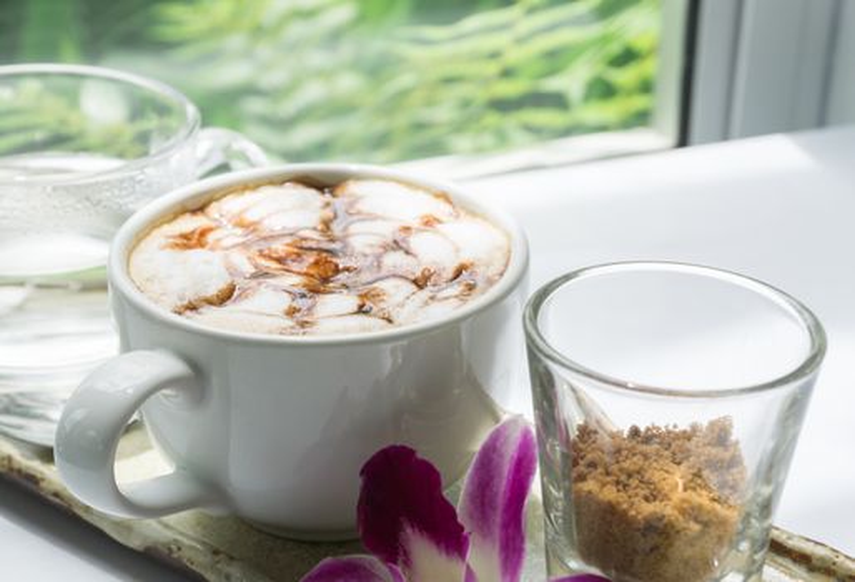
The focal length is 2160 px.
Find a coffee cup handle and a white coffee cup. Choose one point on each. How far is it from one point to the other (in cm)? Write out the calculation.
Coffee cup handle: at (107, 428), depth ≈ 46.7 cm
White coffee cup: at (288, 391), depth ≈ 47.3 cm
Gap across the image ≈ 4.0 cm
Depth gap = 47.3 - 46.7 = 0.6 cm
Straight-line distance = √(gap across the image² + depth gap²) = √(4.0² + 0.6²) = 4.0 cm
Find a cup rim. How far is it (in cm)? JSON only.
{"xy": [285, 173], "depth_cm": 54.8}
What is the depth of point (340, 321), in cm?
48.5
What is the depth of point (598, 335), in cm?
50.8
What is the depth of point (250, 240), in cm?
52.3
